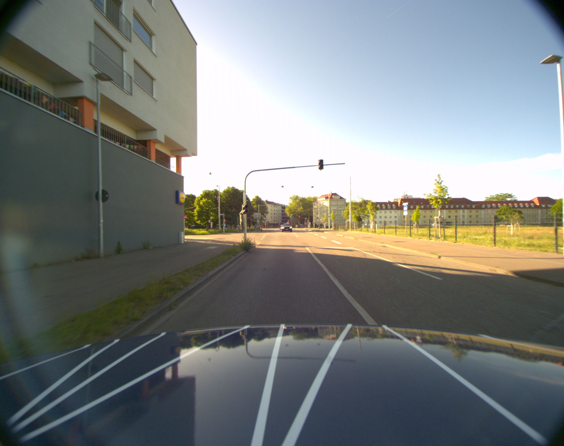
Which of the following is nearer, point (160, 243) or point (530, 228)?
point (530, 228)

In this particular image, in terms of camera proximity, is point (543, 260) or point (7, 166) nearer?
point (7, 166)

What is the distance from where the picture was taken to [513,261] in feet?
26.7

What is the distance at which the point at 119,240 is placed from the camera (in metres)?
10.2

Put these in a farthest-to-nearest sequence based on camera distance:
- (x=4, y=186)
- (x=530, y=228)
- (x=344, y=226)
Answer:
(x=344, y=226), (x=530, y=228), (x=4, y=186)

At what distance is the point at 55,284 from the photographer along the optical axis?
544 centimetres

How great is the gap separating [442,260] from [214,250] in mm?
12110

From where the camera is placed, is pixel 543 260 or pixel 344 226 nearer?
pixel 543 260

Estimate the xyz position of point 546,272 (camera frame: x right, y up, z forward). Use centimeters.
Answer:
(868, -155, 652)

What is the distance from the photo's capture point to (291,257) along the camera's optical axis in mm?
9664

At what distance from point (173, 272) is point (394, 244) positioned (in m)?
15.0

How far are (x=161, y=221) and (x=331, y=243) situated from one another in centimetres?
1290

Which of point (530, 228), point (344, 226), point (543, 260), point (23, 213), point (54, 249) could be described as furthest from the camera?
point (344, 226)

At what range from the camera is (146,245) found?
12172mm

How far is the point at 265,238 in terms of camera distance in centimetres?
2208

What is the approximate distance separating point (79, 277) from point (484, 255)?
54.3ft

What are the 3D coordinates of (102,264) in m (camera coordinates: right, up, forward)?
(-7.35, -1.59, 8.06)

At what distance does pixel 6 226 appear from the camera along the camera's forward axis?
612 centimetres

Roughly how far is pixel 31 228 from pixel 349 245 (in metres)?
16.5

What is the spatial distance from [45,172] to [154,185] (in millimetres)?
5951

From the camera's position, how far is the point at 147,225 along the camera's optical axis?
40.6 feet

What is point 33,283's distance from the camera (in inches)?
213

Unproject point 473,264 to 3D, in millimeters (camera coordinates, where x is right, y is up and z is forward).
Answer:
(7772, -1597, 8077)
